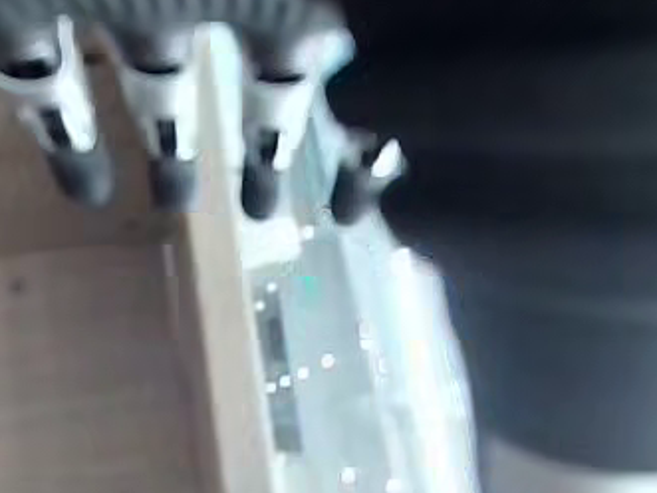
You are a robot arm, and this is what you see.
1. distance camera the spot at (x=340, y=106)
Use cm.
6.6 centimeters
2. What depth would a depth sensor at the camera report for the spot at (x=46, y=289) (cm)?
47.0 centimeters
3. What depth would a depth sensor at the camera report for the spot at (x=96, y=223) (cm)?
42.5 centimeters
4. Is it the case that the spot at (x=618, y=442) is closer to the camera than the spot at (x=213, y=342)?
Yes
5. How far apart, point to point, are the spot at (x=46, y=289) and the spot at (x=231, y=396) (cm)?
36.0 centimeters
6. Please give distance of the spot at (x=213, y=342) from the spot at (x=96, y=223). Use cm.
28.6 centimeters
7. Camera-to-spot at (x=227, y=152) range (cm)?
19.1 centimeters
